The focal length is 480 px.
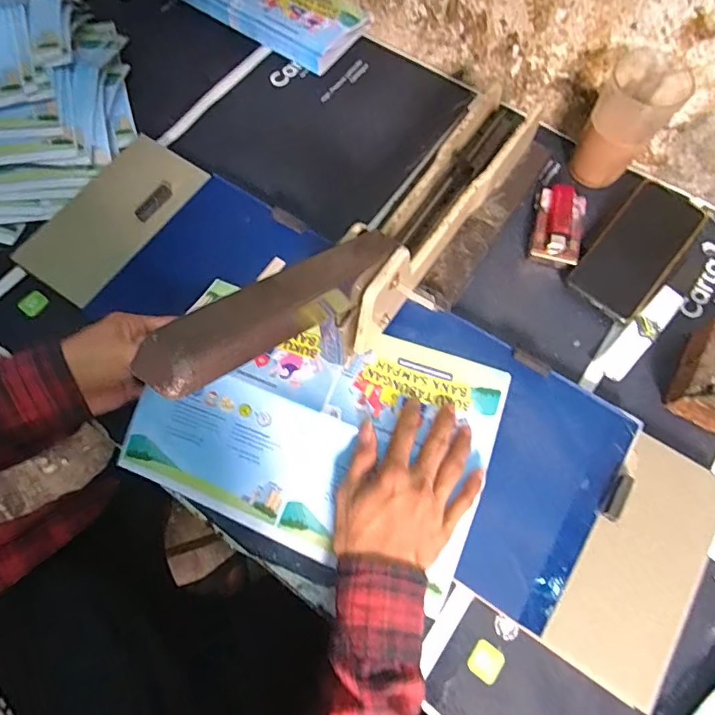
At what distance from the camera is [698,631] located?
1.359ft

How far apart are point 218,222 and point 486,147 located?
0.303 m

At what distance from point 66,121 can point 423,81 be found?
1.430 ft

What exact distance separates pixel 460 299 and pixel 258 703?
43.2 cm

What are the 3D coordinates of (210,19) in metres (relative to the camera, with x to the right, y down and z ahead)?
(-0.206, -0.475, 0.673)

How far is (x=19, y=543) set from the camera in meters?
0.434

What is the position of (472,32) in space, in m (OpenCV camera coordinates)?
(0.141, -0.400, 0.591)

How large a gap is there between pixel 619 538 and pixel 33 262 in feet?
2.059

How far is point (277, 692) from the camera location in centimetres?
44.7

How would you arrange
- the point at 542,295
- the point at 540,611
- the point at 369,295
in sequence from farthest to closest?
1. the point at 542,295
2. the point at 540,611
3. the point at 369,295

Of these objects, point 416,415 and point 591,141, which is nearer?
point 416,415

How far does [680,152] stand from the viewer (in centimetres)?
55.1

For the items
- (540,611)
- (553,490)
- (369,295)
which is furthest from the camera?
(553,490)

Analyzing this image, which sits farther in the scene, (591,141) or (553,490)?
(591,141)

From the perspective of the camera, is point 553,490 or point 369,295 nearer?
point 369,295

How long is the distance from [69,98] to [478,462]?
0.582 metres

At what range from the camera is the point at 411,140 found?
0.608m

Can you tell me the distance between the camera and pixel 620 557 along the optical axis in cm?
40.2

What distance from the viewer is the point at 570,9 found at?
50.5cm

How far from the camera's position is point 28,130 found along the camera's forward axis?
530 millimetres

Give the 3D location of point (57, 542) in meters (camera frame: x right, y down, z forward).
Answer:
(-0.301, 0.185, 0.484)

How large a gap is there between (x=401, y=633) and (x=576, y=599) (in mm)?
167

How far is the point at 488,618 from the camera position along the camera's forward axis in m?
0.418
